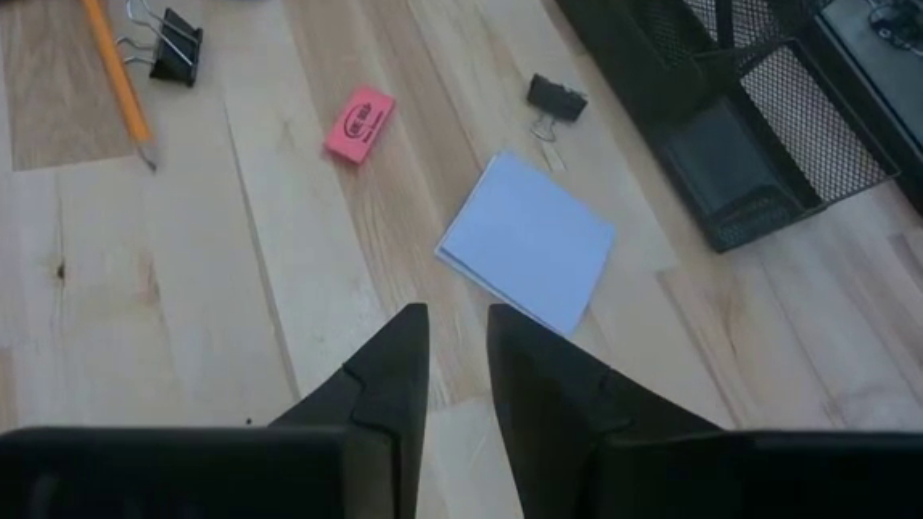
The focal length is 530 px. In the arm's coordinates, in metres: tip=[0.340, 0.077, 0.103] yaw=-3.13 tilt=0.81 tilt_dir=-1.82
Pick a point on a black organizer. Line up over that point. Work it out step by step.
Black organizer: at (689, 10)
Spot straight below the gripper: (355, 390)
Gap right in the picture ~ 0.198 m
Gap up in the picture ~ 0.238 m
Picture right, in the arm's axes = (cos(yaw), sin(yaw)) = (cos(-3.13), sin(-3.13)) = (-1.000, -0.012)
Picture up, in the arm's axes = (-sin(yaw), cos(yaw)) = (0.012, -1.000)
Move = gap right * picture right + gap up * picture up = 0.198 * (-1.000, -0.012) + 0.238 * (0.012, -1.000) = (-0.195, -0.240) m
Goal = tip + move = (0.340, 0.077) + (-0.195, -0.240) = (0.145, -0.163) m
Length of the move = sqrt((-0.195)**2 + (-0.240)**2) = 0.309 m
Lined up already (within 0.02 m)? 0.309 >= 0.02, so no
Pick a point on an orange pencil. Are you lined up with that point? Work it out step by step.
Orange pencil: at (127, 100)
Spot straight below the gripper: (355, 390)
Gap right in the picture ~ -0.113 m
Gap up in the picture ~ 0.122 m
Picture right, in the arm's axes = (cos(yaw), sin(yaw)) = (cos(-3.13), sin(-3.13)) = (-1.000, -0.012)
Picture up, in the arm's axes = (-sin(yaw), cos(yaw)) = (0.012, -1.000)
Move = gap right * picture right + gap up * picture up = -0.113 * (-1.000, -0.012) + 0.122 * (0.012, -1.000) = (0.114, -0.121) m
Goal = tip + move = (0.340, 0.077) + (0.114, -0.121) = (0.454, -0.044) m
Length of the move = sqrt(0.114**2 + (-0.121)**2) = 0.166 m
Lined up (within 0.02 m)? 0.166 >= 0.02, so no
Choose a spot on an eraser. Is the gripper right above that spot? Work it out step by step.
Eraser: at (352, 135)
Spot straight below the gripper: (355, 390)
Gap right in the picture ~ -0.009 m
Gap up in the picture ~ 0.121 m
Picture right, in the arm's axes = (cos(yaw), sin(yaw)) = (cos(-3.13), sin(-3.13)) = (-1.000, -0.012)
Picture up, in the arm's axes = (-sin(yaw), cos(yaw)) = (0.012, -1.000)
Move = gap right * picture right + gap up * picture up = -0.009 * (-1.000, -0.012) + 0.121 * (0.012, -1.000) = (0.010, -0.121) m
Goal = tip + move = (0.340, 0.077) + (0.010, -0.121) = (0.350, -0.044) m
Length of the move = sqrt(0.010**2 + (-0.121)**2) = 0.121 m
Lined up (within 0.02 m)? 0.121 >= 0.02, so no
